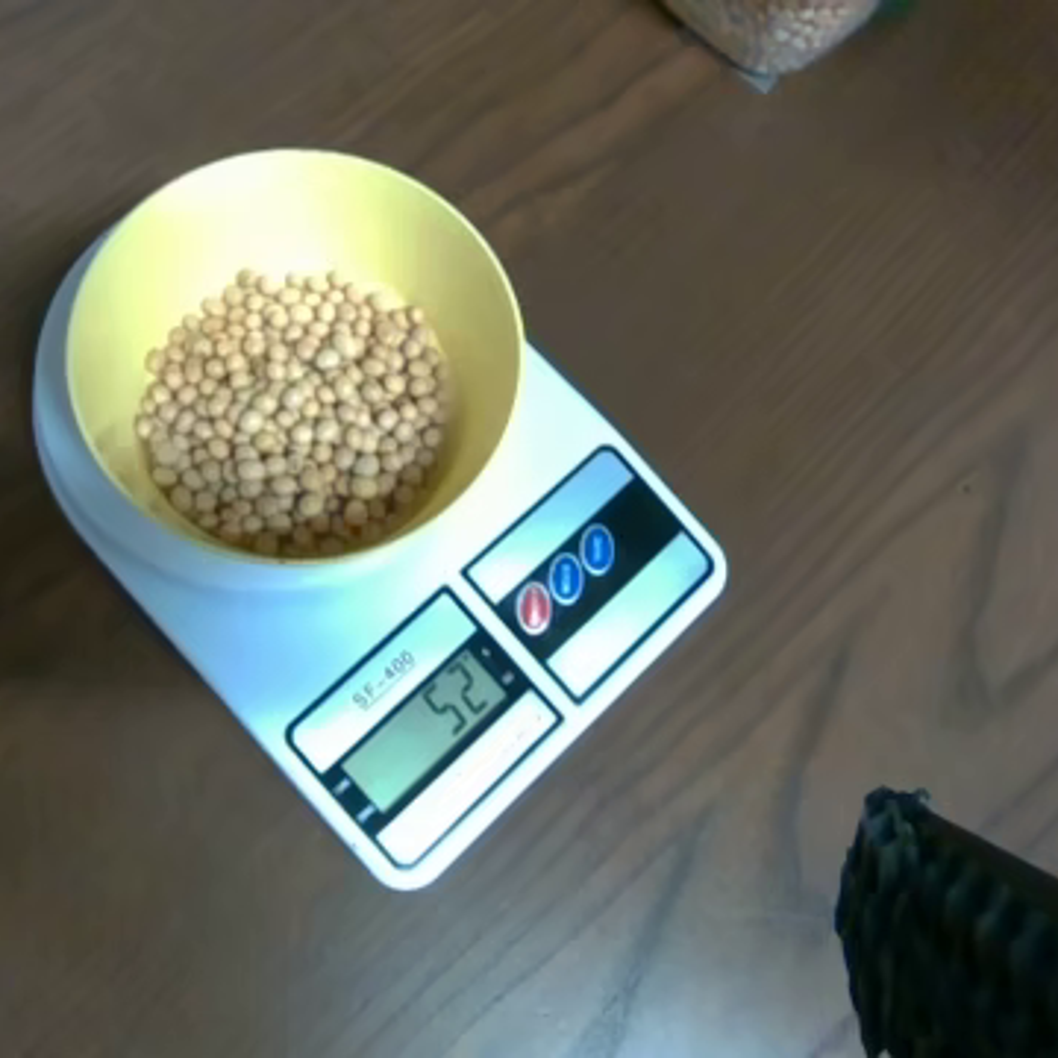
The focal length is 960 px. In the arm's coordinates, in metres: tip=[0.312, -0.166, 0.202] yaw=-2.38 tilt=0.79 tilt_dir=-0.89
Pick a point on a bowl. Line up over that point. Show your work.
Bowl: at (289, 218)
Going straight down, the gripper lands at: (342, 862)
Offset right in the picture ~ -0.022 m
Offset up in the picture ~ 0.180 m
Picture right, in the arm's axes = (cos(yaw), sin(yaw)) = (cos(-2.38), sin(-2.38)) = (-0.724, -0.690)
Picture up, in the arm's axes = (-sin(yaw), cos(yaw)) = (0.690, -0.724)
Move = offset right * picture right + offset up * picture up = -0.022 * (-0.724, -0.690) + 0.180 * (0.690, -0.724) = (0.140, -0.115) m
Goal = tip + move = (0.312, -0.166) + (0.140, -0.115) = (0.452, -0.281) m
Distance to move = sqrt(0.140**2 + (-0.115)**2) = 0.181 m
Lined up before the move (within 0.02 m)? 0.181 >= 0.02, so no
